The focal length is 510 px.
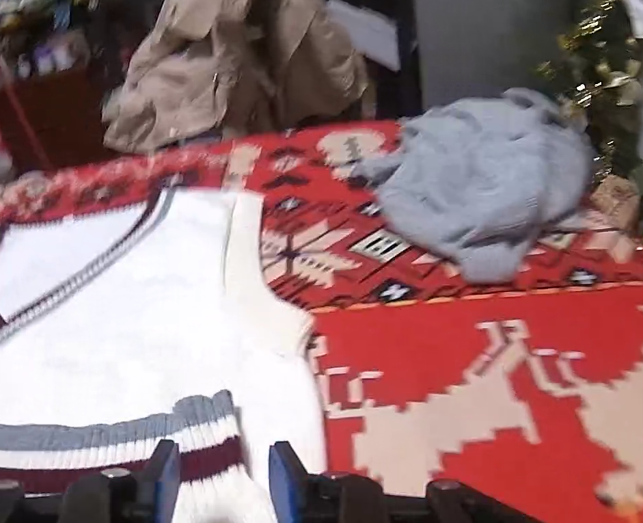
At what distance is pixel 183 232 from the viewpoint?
1.241 ft

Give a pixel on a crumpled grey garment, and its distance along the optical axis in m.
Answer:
[481, 188], 0.351 m

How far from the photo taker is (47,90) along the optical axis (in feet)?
5.235

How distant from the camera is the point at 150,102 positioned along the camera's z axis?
39.17 inches

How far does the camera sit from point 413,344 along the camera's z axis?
0.265 meters

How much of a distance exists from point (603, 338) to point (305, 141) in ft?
1.198

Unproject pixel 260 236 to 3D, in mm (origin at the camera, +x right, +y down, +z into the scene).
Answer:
(-44, -19, 373)

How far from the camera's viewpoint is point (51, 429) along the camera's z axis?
219mm

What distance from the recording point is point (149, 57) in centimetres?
109.8

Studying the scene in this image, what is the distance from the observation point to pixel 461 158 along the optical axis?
37.5cm

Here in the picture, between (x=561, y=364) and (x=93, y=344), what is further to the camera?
(x=93, y=344)

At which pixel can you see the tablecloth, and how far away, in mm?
(550, 399), 225 mm

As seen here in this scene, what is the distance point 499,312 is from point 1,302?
34.7cm

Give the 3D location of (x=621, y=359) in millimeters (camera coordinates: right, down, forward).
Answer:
(167, 46, 240)

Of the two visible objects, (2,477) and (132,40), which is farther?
(132,40)

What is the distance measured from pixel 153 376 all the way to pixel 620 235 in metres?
0.336

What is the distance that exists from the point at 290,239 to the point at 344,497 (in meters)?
0.290

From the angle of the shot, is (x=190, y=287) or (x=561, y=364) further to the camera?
(x=190, y=287)

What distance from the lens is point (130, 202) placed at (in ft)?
1.497
